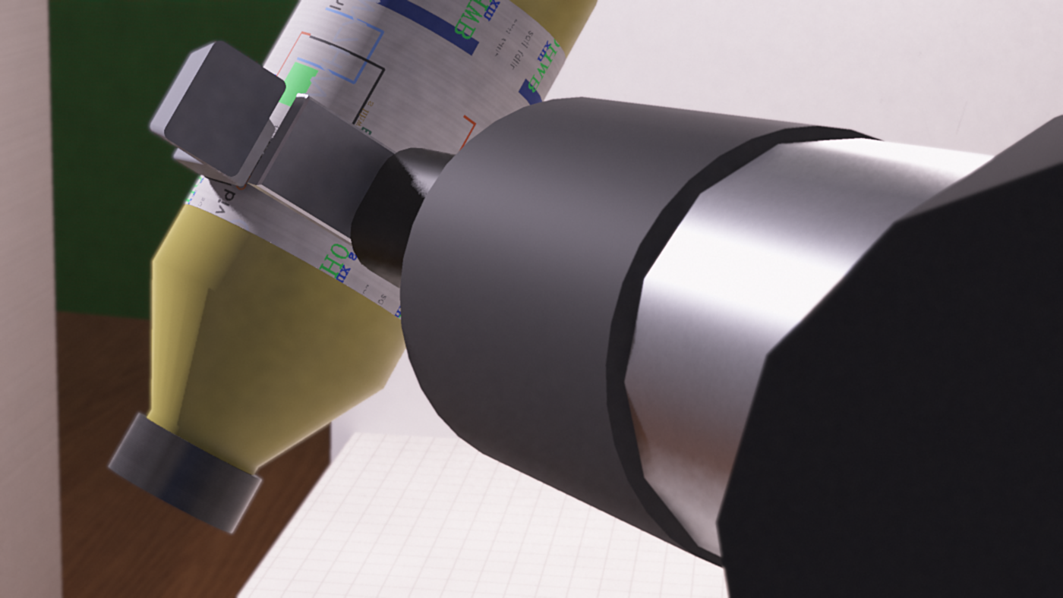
| camera range to the bottle at (x=288, y=287) | 40.9 cm |
| point (x=142, y=324) observed depth | 407.5 cm |
| Distance (point (x=142, y=324), the bottle at (x=288, y=287)) | 374.0 cm |
| depth excess of point (x=281, y=248) over point (x=903, y=223) | 22.5 cm |
| point (x=239, y=530) depth estimate | 288.5 cm |
| sensor-to-point (x=885, y=487) distance | 19.0 cm |
| camera-to-point (x=482, y=95) distance | 42.1 cm |
| point (x=482, y=95) ↔ point (x=903, y=223) distance | 24.3 cm |
